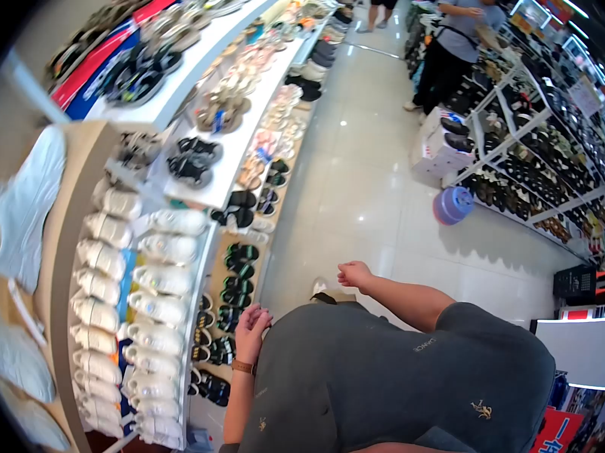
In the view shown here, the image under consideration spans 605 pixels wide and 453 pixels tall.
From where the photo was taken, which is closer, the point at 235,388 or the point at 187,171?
the point at 235,388

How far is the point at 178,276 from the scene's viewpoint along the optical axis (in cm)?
59.7

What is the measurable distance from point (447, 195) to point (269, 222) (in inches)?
51.52

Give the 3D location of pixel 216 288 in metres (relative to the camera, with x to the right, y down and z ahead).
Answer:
(-0.458, 0.322, 1.138)

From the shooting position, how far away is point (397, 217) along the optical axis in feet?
5.57

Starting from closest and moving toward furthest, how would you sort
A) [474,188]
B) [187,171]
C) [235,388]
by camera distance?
[235,388] → [187,171] → [474,188]

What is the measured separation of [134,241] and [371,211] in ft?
5.22

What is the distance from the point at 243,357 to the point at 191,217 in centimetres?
41.1

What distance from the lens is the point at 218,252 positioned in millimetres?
1190

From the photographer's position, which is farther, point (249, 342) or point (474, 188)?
point (474, 188)

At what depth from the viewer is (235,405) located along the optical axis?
1.226ft

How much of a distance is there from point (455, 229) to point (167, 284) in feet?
6.07

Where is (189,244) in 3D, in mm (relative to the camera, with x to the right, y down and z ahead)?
(-331, 50, 622)

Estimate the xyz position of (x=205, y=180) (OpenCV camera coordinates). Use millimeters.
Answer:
(-305, -143, 671)

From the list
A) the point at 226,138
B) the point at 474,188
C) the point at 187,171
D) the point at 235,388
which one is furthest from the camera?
the point at 474,188

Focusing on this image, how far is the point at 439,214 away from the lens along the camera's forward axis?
61.49 inches

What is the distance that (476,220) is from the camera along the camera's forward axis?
5.057 feet

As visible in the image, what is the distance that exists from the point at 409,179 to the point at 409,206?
231 mm

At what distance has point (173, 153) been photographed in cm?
66.8

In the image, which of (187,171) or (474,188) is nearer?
(187,171)

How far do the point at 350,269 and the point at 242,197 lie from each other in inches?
24.96

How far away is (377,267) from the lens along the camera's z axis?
1.65 metres

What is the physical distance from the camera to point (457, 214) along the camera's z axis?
57.75 inches
